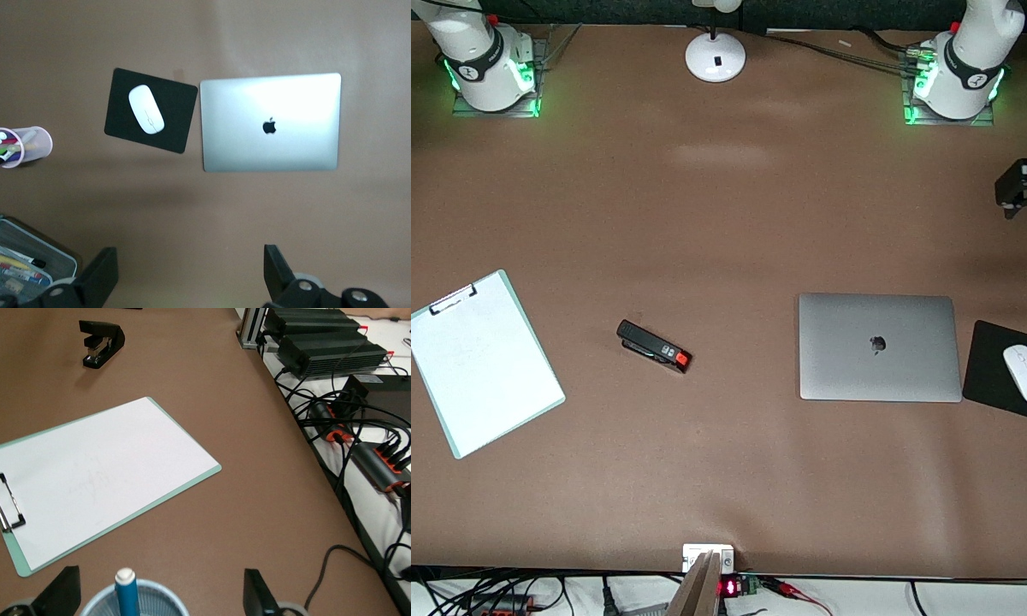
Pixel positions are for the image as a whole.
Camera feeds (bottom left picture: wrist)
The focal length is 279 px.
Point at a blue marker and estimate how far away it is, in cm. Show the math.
Location: (126, 605)
Opposite edges: (119, 607), (139, 605)
Apparent size = √((139 - 119)² + (607 - 605)²) = 20 px
Actual size ≈ 1.5 cm
Distance = focal length · actual size / apparent size = 279 · 1.5 / 20 = 20.9 cm
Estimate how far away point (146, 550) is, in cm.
34.5
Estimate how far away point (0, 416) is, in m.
0.469
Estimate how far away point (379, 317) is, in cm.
103.1
